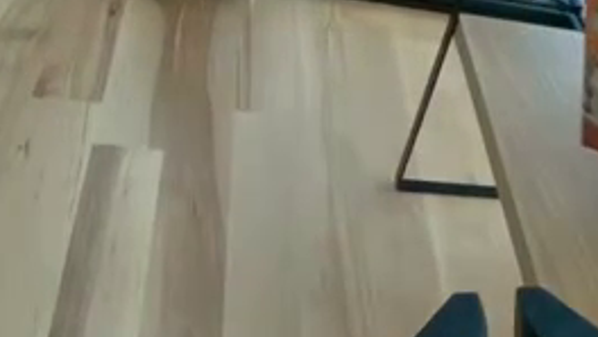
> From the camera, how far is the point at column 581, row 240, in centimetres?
30.8 cm.
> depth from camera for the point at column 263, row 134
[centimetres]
54.6 cm.
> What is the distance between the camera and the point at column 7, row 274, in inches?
17.0 in.
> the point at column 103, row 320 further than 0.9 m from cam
No.
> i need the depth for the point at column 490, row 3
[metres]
0.704 m.
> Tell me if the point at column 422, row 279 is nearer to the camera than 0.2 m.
No.
